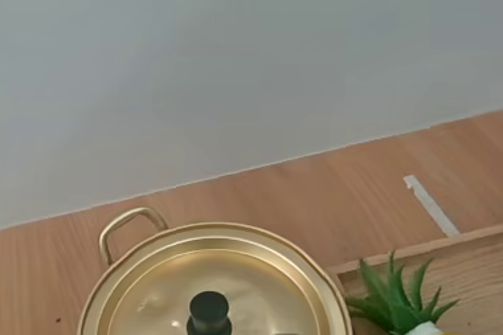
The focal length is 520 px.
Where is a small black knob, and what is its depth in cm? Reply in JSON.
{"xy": [209, 326], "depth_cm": 29.7}
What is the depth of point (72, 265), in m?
0.442
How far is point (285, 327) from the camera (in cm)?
31.5
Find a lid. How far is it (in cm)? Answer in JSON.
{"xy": [183, 318], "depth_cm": 31.8}
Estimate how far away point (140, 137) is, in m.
0.459
